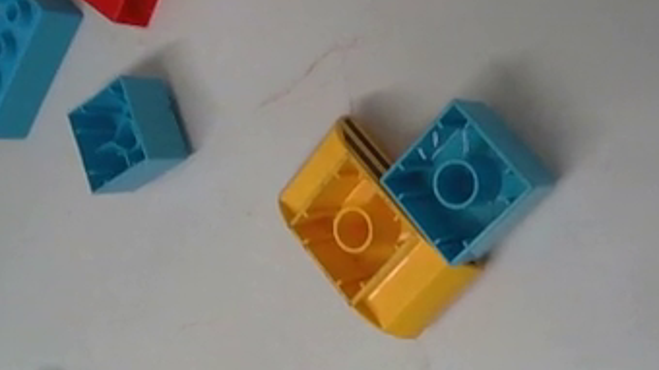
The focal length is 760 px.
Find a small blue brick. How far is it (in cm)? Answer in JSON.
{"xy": [130, 136], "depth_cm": 27.5}
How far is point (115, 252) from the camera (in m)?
0.299
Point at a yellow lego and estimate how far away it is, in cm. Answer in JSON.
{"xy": [388, 272], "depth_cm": 20.9}
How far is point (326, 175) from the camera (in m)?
0.220
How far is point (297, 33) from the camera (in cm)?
24.7
